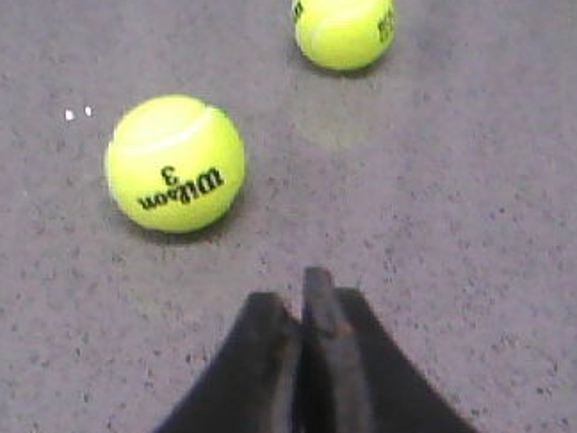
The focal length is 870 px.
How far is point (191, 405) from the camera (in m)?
0.088
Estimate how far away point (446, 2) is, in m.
0.664
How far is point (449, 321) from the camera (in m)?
0.403
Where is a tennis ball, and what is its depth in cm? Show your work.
Location: (177, 154)
Opposite edges: (105, 163), (244, 163)
Apparent size = 244 - 105 = 139 px
Real size ≈ 6.6 cm
Depth = focal length × real size / apparent size = 870 × 6.6 / 139 = 41.3 cm
